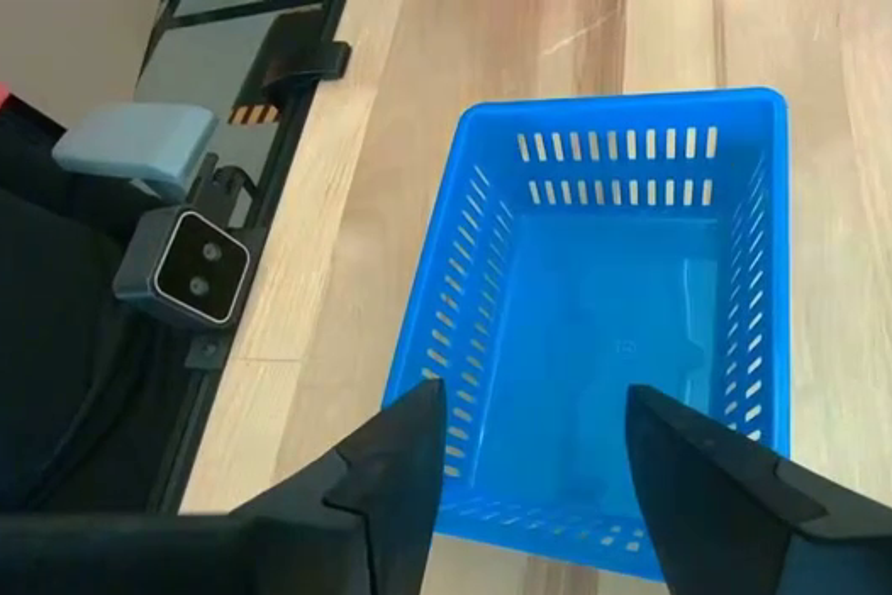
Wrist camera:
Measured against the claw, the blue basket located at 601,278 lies right.
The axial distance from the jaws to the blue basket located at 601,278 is 11.9 centimeters.
